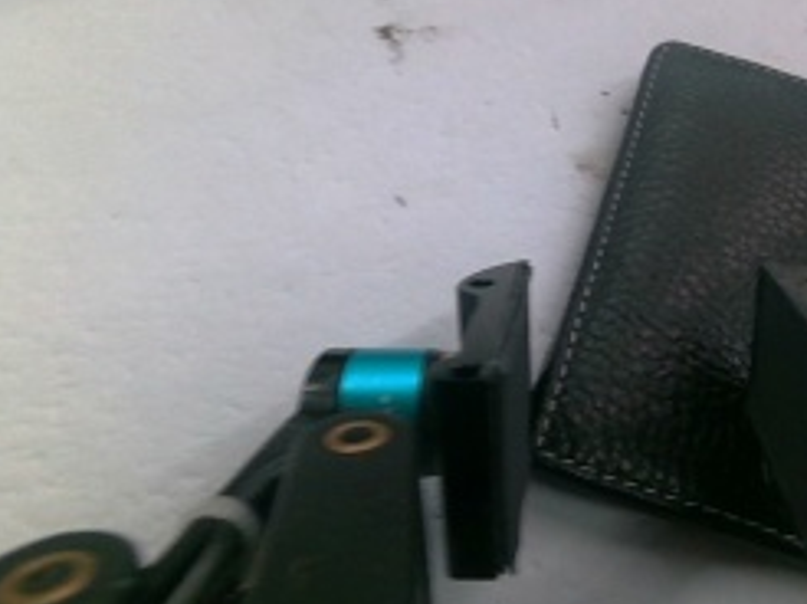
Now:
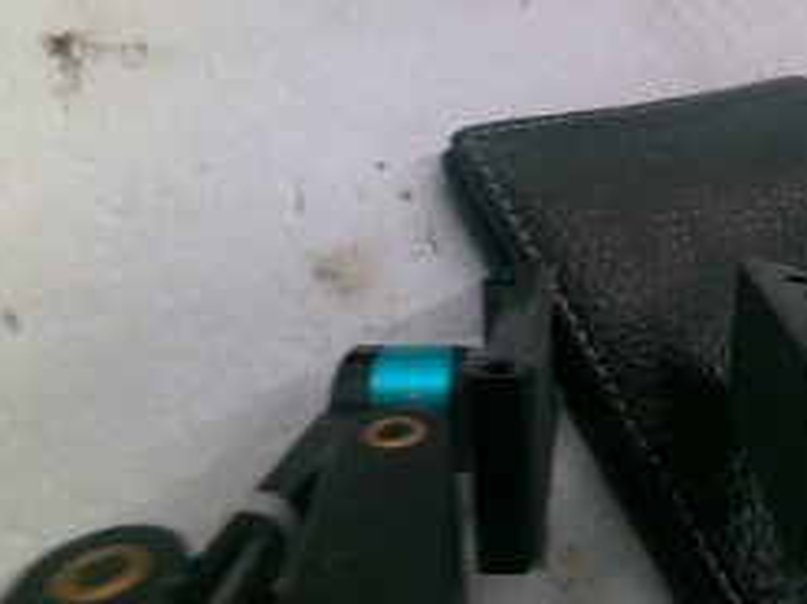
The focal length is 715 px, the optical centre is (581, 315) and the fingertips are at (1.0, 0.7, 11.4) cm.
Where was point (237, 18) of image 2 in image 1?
[487, 2]
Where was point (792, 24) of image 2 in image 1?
out of view
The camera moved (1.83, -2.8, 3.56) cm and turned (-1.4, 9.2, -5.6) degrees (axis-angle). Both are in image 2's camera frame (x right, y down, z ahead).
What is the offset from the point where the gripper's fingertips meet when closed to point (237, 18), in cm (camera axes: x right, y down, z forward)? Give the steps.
Same point in image 1: (487, 2)
Lens distortion: small
Corrected for the turn = (487, 2) rotated by (1.4, -9.2, 5.6) degrees = (399, -43)
Parallax in x = 399 - 237 = 162 px
Pixels from centre = 399 - 581 = -182 px
Depth = (focal length × move right - pixels from centre × move ahead) / parallax = (715 × 1.83 - (-182) × 3.56) / 162 = (1308.45 - (-647.92)) / 162 = 1956.37 / 162 = 12.1 cm
Right of the camera = (x - centre x) × depth / focal length = (237 - 581) × 12.1 / 715 = -5.8 cm
Down from the camera = (y - centre y) × depth / focal length = (18 - 315) × 12.1 / 715 = -5.0 cm
From the fingertips = (right, down, depth) - fingertips = (-5.8, -5.0, 12.1) - (1.0, 0.7, 11.4) = (-6.8, -5.7, 0.7) cm
Between the fingers? no
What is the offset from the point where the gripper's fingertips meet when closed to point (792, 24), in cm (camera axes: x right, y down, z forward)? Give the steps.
Same point in image 1: out of view, so can't triangulate
Depth ≈ 20.1 cm
Right of the camera = (x - centre x) × depth / focal length = (792 - 581) × 20.1 / 715 = 5.9 cm
Down from the camera = (y - centre y) × depth / focal length = (24 - 315) × 20.1 / 715 = -8.2 cm
From the fingertips = (right, down, depth) - fingertips = (5.9, -8.2, 20.1) - (1.0, 0.7, 11.4) = (4.9, -8.9, 8.7) cm
Between the fingers? no
